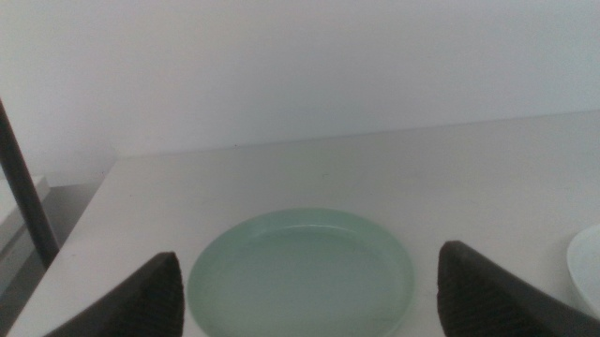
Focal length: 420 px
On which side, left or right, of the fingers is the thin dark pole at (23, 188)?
Left
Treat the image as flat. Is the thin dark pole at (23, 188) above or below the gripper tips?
Above
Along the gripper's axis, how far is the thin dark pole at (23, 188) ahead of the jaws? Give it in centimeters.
Approx. 27.4 centimeters
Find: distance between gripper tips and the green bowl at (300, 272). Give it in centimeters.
Approx. 26.6 centimeters
